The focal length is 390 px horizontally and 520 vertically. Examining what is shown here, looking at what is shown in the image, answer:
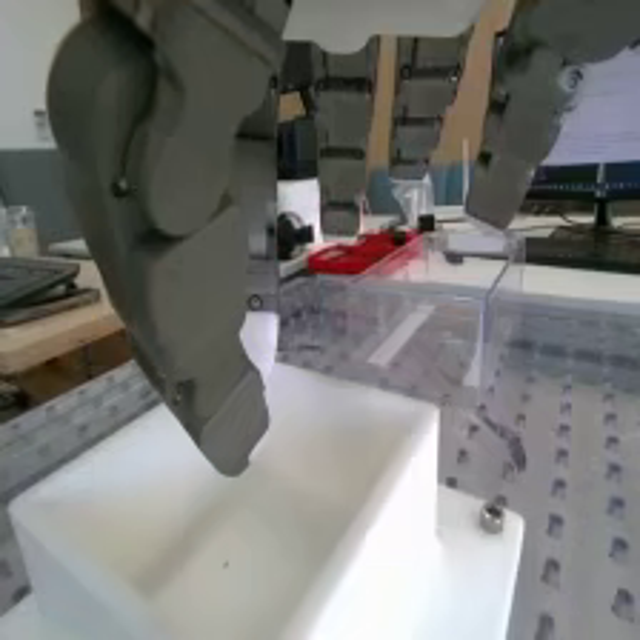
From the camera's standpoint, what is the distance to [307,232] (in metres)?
1.100

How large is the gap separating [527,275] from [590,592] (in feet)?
2.261

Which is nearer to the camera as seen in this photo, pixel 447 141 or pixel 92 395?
pixel 92 395

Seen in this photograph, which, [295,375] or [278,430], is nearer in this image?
[278,430]

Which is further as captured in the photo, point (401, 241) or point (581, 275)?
point (401, 241)

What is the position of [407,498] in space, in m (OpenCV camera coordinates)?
(0.027, 0.044, 0.125)

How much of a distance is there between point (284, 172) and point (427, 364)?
40.27 inches

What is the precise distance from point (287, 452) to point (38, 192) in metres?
2.083

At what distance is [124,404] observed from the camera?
318mm

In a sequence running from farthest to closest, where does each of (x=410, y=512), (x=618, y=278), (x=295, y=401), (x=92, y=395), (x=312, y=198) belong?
(x=312, y=198), (x=618, y=278), (x=92, y=395), (x=295, y=401), (x=410, y=512)

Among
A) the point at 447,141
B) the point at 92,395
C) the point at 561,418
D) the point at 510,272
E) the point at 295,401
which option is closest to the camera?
the point at 295,401

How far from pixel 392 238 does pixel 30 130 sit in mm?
2701

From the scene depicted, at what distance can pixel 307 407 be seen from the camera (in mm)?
155

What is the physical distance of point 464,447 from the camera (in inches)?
9.35

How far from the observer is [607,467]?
0.700 ft

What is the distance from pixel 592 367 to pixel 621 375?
19mm

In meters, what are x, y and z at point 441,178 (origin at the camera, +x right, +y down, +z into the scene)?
(0.752, -0.678, 2.507)

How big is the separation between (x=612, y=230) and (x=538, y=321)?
0.758m

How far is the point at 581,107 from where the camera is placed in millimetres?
901

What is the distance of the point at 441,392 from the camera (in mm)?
291

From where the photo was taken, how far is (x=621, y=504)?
0.629 feet

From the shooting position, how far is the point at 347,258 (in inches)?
34.72

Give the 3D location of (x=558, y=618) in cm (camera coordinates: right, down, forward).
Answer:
(8.9, 8.6, 14.8)
